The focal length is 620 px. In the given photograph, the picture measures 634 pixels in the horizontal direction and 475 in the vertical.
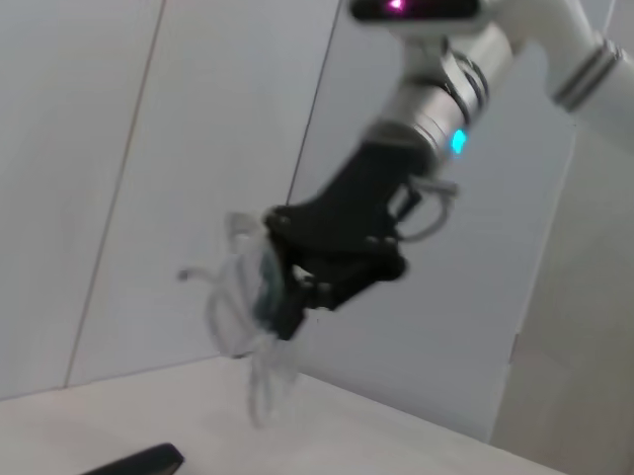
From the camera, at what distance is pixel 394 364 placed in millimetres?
951

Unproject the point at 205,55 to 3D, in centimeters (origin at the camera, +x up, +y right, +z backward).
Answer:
(21.0, -12.8, -71.2)

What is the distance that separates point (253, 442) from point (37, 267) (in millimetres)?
279

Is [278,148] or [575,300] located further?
[575,300]

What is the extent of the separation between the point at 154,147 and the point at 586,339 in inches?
56.24

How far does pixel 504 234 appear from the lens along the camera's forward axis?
913mm

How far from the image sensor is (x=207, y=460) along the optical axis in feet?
1.90

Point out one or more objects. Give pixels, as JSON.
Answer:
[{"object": "glasses", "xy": [241, 300]}]

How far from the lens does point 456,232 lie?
0.93 m

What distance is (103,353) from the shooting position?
701 mm

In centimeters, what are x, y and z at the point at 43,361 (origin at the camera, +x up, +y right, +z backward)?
(-12.3, -27.3, -61.7)

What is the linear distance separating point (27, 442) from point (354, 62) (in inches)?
27.99

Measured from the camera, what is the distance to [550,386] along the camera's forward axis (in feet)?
5.44

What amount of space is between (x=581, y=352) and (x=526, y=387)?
210 mm

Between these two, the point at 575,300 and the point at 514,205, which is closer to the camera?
the point at 514,205

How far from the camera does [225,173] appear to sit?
2.693 ft

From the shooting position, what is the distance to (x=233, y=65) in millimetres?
768

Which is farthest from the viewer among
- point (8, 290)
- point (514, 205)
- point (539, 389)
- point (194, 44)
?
point (539, 389)
